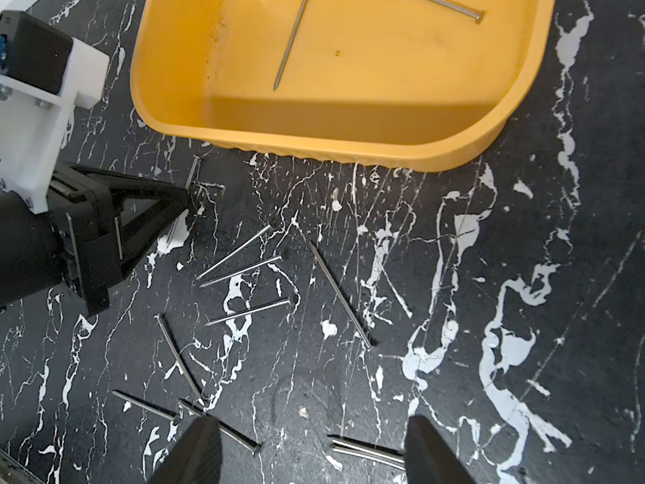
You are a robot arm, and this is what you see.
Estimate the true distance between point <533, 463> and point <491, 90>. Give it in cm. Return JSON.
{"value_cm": 18.4}
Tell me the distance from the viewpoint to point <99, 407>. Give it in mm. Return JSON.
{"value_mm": 322}
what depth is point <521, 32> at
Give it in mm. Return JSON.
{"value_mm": 213}
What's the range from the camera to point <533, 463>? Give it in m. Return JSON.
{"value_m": 0.200}
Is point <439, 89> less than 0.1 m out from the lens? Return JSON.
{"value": false}
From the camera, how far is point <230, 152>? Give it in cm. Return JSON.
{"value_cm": 29.7}
